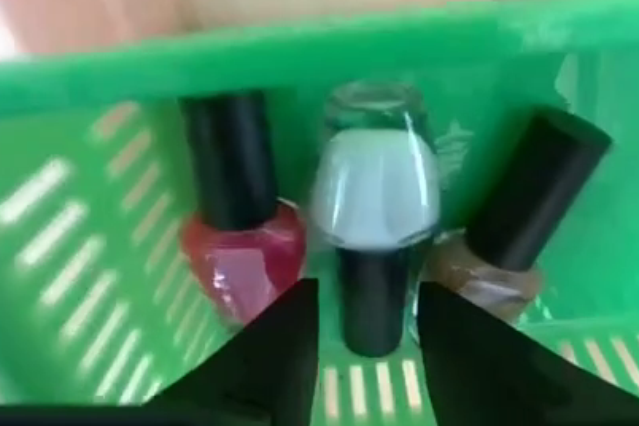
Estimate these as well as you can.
**Someone sharing the camera's viewpoint is told to glance toward the brownish bottle at [495, 269]. With 12 o'clock straight ahead, should they glance nearer 3 o'clock or 9 o'clock?**
3 o'clock

**Drawing a vertical line through the red bottle at [240, 250], how many of the pale mint bottle at [374, 191] and the red bottle at [240, 250] lie strictly to its left in the picture: none or one?**
none

**Which way would a fan aimed from the pale mint bottle at [374, 191] at the brownish bottle at [495, 269] push the air, right or left as seen by the camera?**
right

